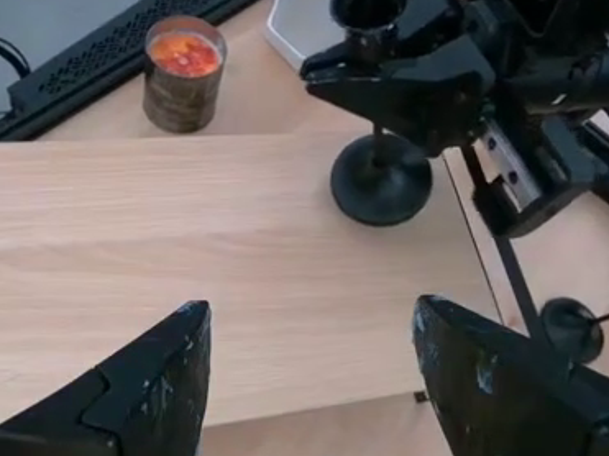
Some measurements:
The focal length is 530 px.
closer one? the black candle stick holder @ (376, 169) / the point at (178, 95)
The black candle stick holder @ (376, 169) is closer to the camera.
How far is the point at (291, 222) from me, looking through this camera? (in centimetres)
It's about 36.8 cm away.
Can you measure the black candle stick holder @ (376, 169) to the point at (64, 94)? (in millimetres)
roughly 329 mm
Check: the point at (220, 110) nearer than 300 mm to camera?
no
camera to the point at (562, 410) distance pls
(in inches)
2.6 in or so.
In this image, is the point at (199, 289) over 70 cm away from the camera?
no
